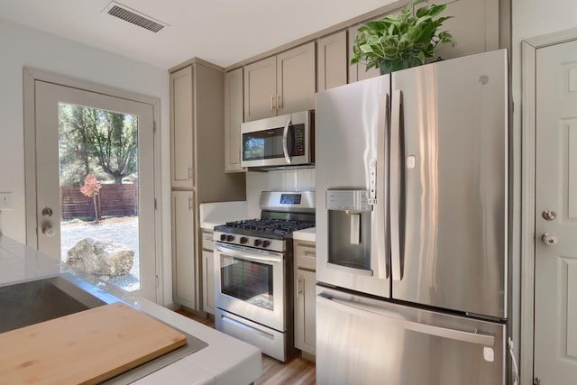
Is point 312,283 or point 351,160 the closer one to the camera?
point 351,160

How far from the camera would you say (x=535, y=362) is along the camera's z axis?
1.69 m

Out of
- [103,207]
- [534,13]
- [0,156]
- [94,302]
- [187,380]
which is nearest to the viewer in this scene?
[187,380]

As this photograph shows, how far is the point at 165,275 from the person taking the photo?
296 centimetres

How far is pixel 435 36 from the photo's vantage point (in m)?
1.72

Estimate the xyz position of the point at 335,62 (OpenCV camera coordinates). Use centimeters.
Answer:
(34, -93, 217)

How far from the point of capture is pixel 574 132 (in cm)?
159

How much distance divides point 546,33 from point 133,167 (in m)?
3.05

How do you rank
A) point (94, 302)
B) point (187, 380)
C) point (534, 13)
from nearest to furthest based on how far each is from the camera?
point (187, 380), point (94, 302), point (534, 13)

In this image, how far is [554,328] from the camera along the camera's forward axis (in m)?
1.64

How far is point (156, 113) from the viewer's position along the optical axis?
9.43 feet

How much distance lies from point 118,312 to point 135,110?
2465 mm

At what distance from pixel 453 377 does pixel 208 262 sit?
199cm

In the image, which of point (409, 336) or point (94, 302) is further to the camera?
point (409, 336)

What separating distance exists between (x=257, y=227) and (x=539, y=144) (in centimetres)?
182

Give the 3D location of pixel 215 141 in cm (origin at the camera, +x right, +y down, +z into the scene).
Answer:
(-69, -49, 288)

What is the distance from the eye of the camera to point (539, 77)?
1.65 metres

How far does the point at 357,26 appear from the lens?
2.07 m

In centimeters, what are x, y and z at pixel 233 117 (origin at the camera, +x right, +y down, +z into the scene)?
(-52, -71, 288)

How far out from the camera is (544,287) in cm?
166

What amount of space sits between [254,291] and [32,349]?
1772mm

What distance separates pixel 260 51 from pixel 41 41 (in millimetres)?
1603

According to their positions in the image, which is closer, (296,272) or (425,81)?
(425,81)
